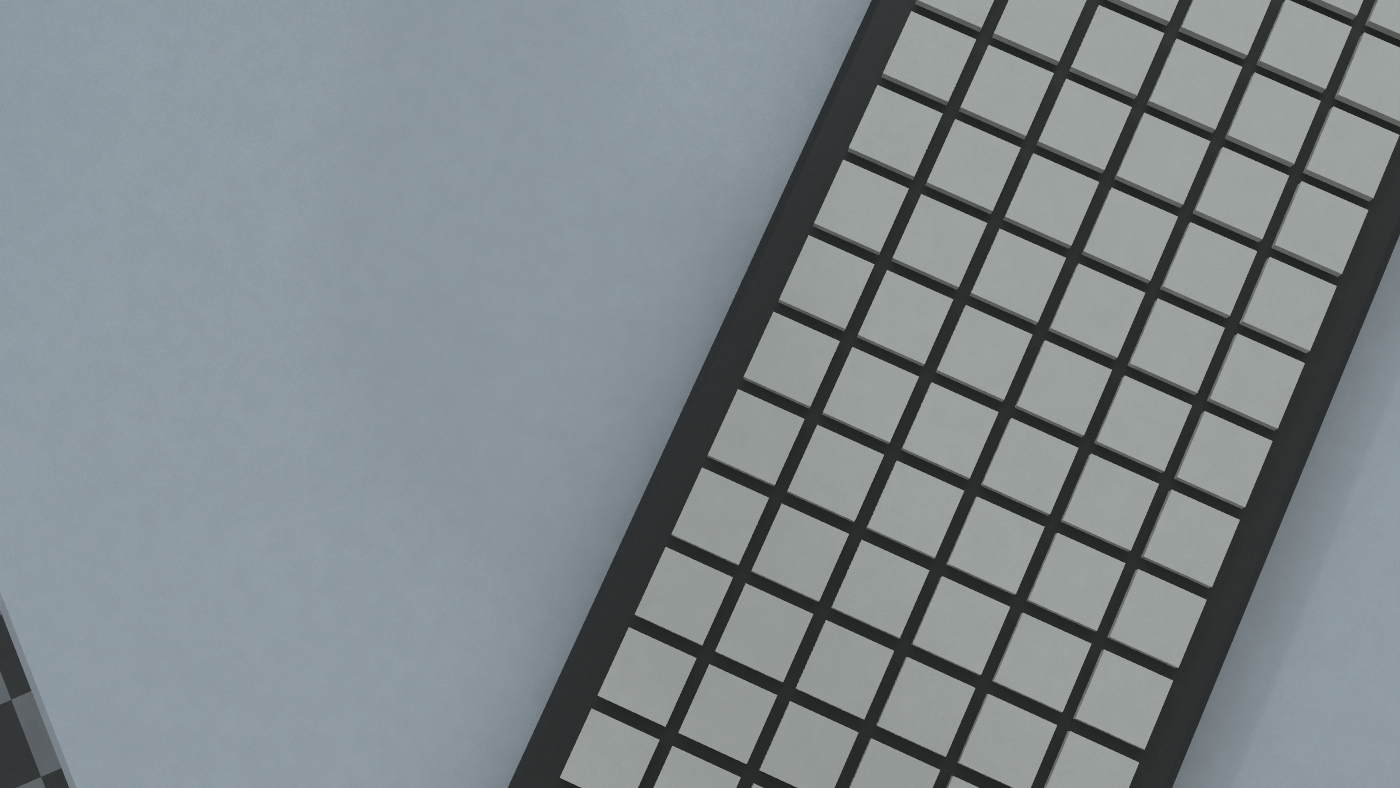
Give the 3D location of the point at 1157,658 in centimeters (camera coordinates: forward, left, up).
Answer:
(45.4, -9.8, -5.7)

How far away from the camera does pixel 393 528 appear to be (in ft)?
1.556

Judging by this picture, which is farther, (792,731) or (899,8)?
(899,8)

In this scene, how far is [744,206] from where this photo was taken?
1.597 ft

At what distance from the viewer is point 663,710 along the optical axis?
45.1 centimetres

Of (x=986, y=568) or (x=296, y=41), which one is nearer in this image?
(x=986, y=568)

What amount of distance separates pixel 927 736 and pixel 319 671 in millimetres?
135

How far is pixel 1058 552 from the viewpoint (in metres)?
0.457

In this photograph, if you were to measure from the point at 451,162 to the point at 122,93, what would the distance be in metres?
0.078

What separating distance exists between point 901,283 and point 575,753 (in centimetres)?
12.5

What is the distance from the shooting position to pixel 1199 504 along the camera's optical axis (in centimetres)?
45.9

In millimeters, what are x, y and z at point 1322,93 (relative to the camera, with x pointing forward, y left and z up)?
(477, -141, 68)

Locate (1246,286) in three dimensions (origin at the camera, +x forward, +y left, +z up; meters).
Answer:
(0.470, -0.122, 0.024)

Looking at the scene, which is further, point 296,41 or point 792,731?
point 296,41

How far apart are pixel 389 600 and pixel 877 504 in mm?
111

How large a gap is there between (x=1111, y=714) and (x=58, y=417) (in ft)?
0.797

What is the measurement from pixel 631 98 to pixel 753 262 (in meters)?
0.052

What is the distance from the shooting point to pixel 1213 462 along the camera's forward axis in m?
0.461

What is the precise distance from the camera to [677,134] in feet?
1.605

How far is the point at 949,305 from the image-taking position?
0.466 m

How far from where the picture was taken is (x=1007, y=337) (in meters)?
0.465
